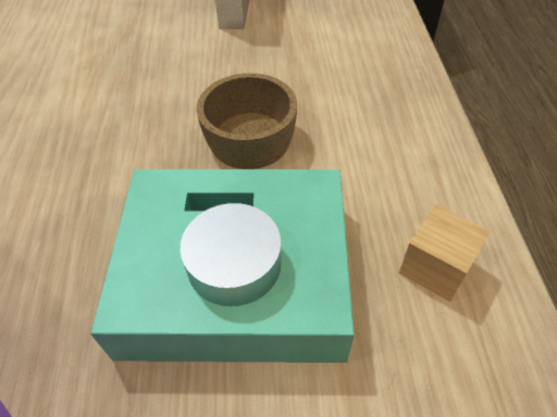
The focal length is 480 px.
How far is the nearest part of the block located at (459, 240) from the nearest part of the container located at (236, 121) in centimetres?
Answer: about 10.1 centimetres
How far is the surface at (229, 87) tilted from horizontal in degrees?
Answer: about 86 deg
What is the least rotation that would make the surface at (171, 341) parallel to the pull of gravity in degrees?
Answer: about 0 deg
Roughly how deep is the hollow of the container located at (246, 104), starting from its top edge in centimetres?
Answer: about 2.8 centimetres
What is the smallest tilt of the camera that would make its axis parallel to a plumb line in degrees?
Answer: about 37 deg
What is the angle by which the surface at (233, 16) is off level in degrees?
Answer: about 90 deg
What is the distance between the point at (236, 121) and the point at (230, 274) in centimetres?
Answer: about 16.0 centimetres
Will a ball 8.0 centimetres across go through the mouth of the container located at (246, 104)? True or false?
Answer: false
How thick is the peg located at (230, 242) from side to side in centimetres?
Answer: about 4.6 centimetres
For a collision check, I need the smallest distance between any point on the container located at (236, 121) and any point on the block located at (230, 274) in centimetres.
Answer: about 2.6 centimetres
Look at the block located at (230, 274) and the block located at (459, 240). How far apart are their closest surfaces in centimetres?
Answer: about 3.2 centimetres
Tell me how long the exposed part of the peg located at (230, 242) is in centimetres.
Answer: about 1.8 centimetres
